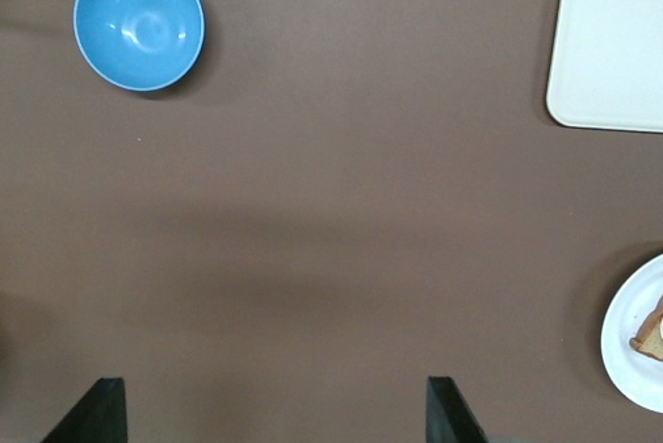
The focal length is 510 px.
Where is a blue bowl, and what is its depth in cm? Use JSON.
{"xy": [138, 15], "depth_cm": 55.2}
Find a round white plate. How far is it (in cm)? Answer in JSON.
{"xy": [651, 383], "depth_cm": 63.7}
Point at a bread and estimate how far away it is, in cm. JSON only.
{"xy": [649, 343], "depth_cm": 60.4}
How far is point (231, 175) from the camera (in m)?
0.603
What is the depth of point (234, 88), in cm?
58.4
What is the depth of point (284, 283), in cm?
62.8
